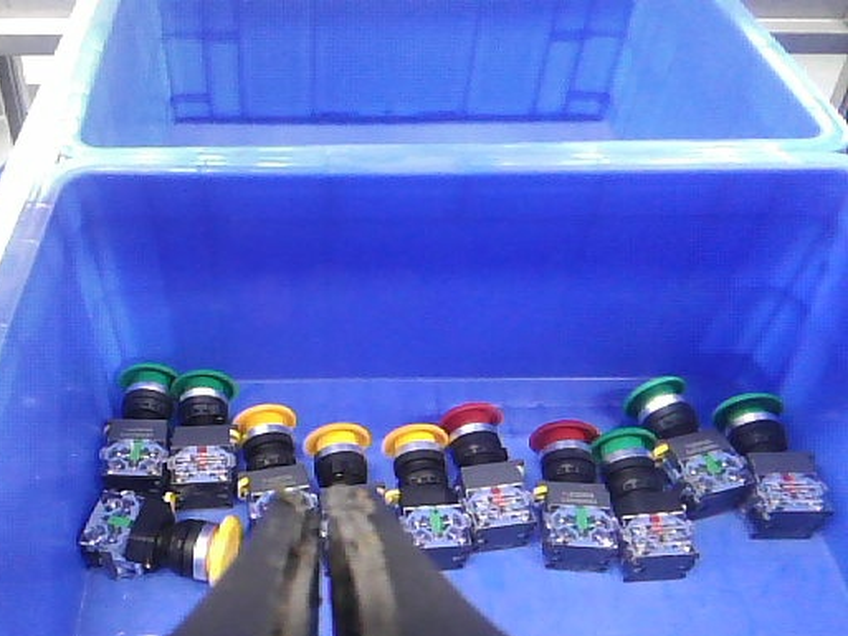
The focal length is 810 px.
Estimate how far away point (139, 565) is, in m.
0.41
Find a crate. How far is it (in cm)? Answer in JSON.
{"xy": [571, 78], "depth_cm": 68.0}
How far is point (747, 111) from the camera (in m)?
0.50
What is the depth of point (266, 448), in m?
0.45
